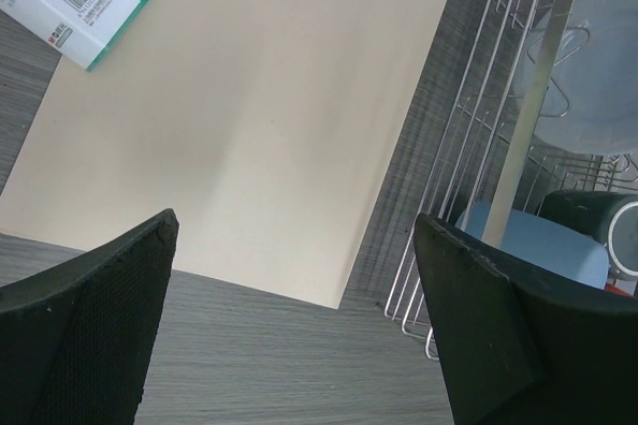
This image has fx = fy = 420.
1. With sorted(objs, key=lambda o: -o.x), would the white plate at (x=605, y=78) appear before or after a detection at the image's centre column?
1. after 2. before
2. before
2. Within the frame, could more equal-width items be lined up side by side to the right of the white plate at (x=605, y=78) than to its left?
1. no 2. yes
1. no
